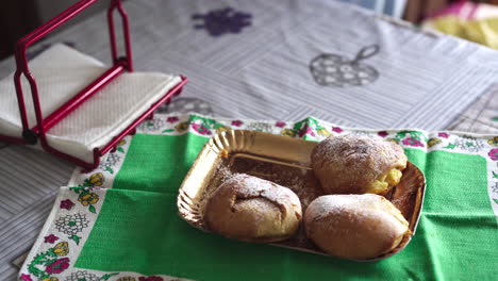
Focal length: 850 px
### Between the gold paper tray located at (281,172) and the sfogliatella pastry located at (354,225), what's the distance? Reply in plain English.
They're about 141 millimeters apart.

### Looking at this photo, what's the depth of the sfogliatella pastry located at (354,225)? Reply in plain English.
Roughly 766 millimeters.

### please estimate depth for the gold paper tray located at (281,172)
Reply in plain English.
That's 885 millimeters.

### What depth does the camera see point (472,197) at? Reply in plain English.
About 878 millimeters from the camera.

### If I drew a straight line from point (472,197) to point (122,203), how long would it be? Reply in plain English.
About 362 millimeters, straight-line.

